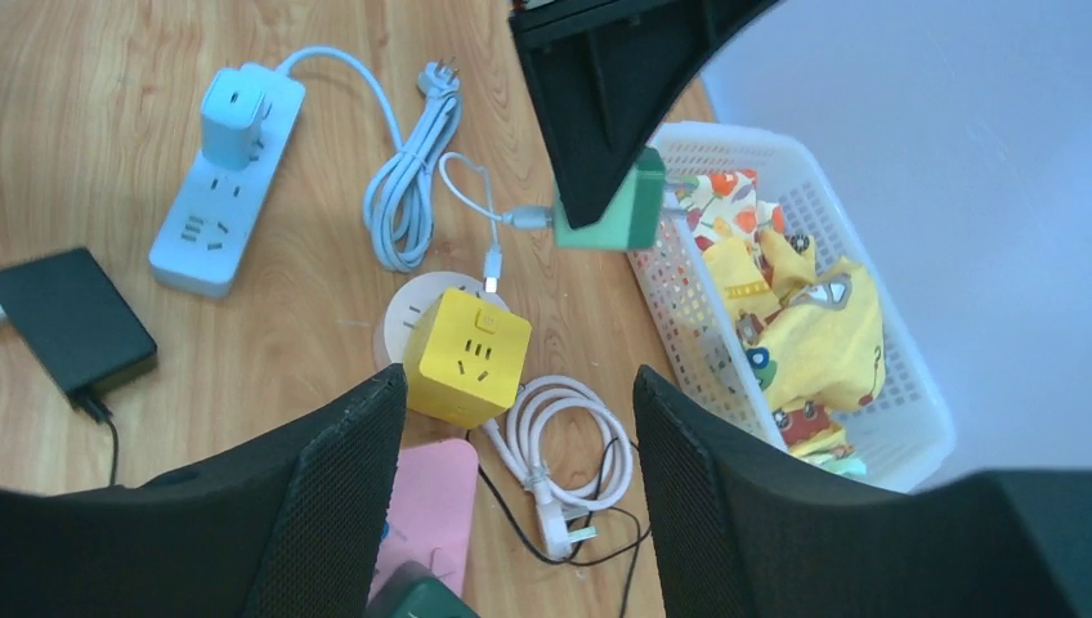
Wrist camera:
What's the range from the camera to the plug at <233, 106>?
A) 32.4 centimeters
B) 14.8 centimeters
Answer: A)
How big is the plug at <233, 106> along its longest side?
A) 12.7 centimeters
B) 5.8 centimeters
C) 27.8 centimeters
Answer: B)
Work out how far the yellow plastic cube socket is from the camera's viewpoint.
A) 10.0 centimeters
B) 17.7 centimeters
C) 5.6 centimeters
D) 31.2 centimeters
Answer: D)
